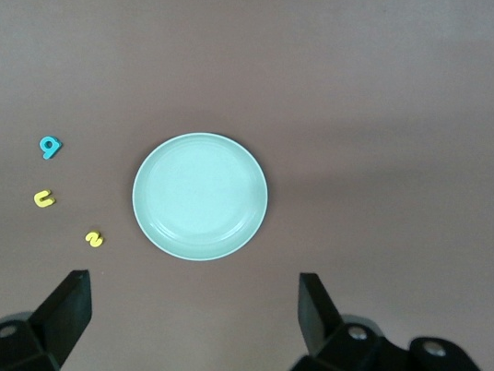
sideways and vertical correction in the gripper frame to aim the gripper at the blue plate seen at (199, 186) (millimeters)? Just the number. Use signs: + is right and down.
(-19, 39)
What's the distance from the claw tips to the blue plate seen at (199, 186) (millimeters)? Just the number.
382
